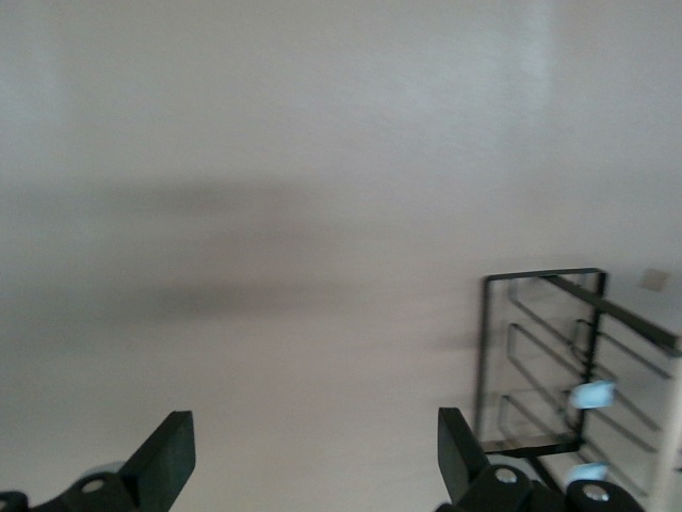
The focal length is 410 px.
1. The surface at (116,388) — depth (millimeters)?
The surface at (116,388) sits about 422 mm away.
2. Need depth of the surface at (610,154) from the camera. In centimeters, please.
The camera is 40.8 cm from the surface at (610,154).
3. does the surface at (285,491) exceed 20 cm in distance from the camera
Yes
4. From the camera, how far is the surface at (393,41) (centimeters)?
Approximately 35.9 cm.
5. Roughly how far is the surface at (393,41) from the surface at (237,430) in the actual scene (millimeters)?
Approximately 420 mm.
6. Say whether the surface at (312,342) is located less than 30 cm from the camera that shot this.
No
